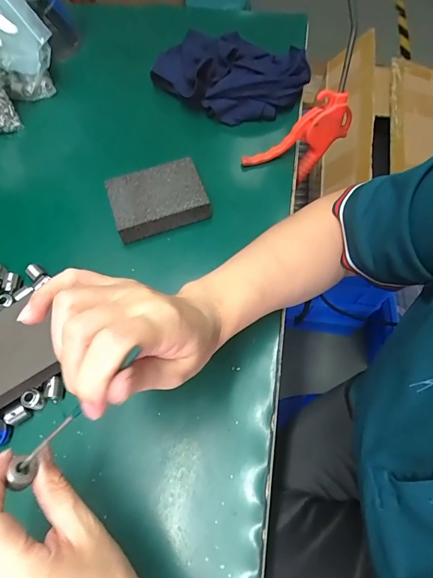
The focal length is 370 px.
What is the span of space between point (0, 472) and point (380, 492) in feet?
0.805

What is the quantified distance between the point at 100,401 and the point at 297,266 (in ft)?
0.687

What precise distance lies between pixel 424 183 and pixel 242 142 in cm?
27.3

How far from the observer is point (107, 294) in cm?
21.3

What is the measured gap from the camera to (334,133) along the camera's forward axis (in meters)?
0.422

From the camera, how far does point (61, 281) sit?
217 mm

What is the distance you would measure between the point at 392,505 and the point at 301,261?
0.629 feet

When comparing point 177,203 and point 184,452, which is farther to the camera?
point 177,203

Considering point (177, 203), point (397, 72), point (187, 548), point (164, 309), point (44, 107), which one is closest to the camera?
point (164, 309)

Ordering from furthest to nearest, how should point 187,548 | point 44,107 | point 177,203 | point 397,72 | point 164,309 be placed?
point 397,72
point 44,107
point 177,203
point 187,548
point 164,309

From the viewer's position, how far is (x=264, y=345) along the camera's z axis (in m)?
0.347

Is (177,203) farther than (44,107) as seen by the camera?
No

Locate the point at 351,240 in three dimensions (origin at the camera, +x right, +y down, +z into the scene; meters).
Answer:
(0.117, -0.042, 0.325)

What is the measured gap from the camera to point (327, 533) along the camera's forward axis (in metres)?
0.364

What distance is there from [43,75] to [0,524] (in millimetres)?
521

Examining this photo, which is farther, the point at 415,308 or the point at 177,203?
the point at 177,203

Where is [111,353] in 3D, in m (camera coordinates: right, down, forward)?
(-0.049, 0.030, 0.174)

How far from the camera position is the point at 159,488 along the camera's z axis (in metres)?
0.304

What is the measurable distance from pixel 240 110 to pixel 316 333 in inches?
30.58

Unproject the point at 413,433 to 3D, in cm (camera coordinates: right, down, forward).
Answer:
(12.6, 9.3, 24.0)

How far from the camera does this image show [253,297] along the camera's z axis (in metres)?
0.297

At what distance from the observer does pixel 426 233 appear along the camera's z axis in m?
0.259

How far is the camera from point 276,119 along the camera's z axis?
0.475 metres
